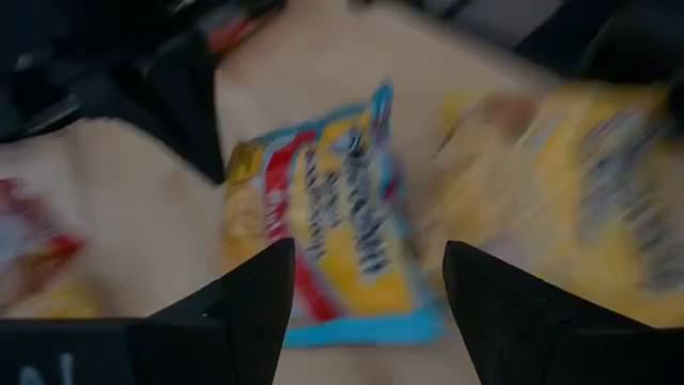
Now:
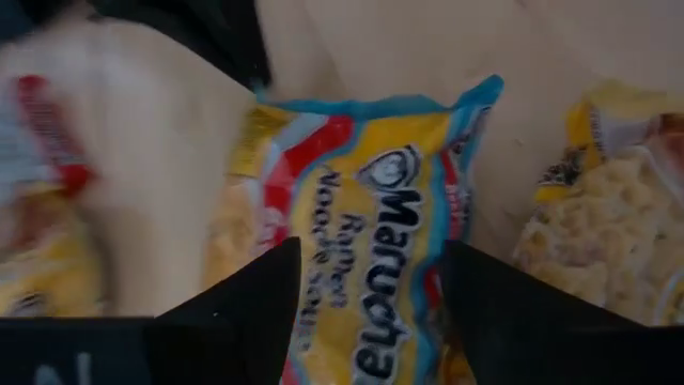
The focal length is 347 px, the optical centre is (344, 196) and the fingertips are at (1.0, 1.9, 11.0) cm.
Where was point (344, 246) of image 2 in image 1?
[330, 188]
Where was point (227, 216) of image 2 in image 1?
[239, 208]
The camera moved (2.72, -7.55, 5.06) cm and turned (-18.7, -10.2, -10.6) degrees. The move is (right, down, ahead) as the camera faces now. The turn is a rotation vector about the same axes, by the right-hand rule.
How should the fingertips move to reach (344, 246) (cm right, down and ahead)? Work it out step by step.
In image 1: (330, 188)
Lens distortion: small
Without the rotation = (330, 188) rotated by (18.7, 10.2, 10.6) degrees = (406, 73)
Shift in y = 73 - 246 = -173 px
Pixels from centre = 73 - 196 = -123 px
Depth = (focal length * move down - pixels from centre * move ahead) / shift = (347 * (-7.55) - (-123) * 5.06) / (-173) = (-2619.85 - (-622.38)) / (-173) = -1997.47 / (-173) = 11.5 cm
Right of the camera = (x - centre x) * depth / focal length = (344 - 344) * 11.5 / 347 = 0.0 cm
Down from the camera = (y - centre y) * depth / focal length = (246 - 196) * 11.5 / 347 = 1.7 cm
Offset = (right, down, depth) - fingertips = (0.0, 1.7, 11.5) - (1.0, 1.9, 11.0) = (-1.0, -0.2, 0.5) cm
Would the fingertips close on that exact spot? maybe
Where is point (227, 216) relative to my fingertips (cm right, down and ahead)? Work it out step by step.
In image 1: (239, 208)
Lens distortion: small
Without the rotation = (239, 208) rotated by (18.7, 10.2, 10.6) degrees = (310, 79)
Shift in y = 79 - 216 = -137 px
Pixels from centre = 79 - 196 = -117 px
Depth = (focal length * move down - pixels from centre * move ahead) / shift = (347 * (-7.55) - (-117) * 5.06) / (-137) = (-2619.85 - (-592.02)) / (-137) = -2027.83 / (-137) = 14.8 cm
Right of the camera = (x - centre x) * depth / focal length = (227 - 344) * 14.8 / 347 = -5.0 cm
Down from the camera = (y - centre y) * depth / focal length = (216 - 196) * 14.8 / 347 = 0.9 cm
Offset = (right, down, depth) - fingertips = (-5.0, 0.9, 14.8) - (1.0, 1.9, 11.0) = (-6.0, -1.0, 3.8) cm
Would the fingertips close on that exact spot? no
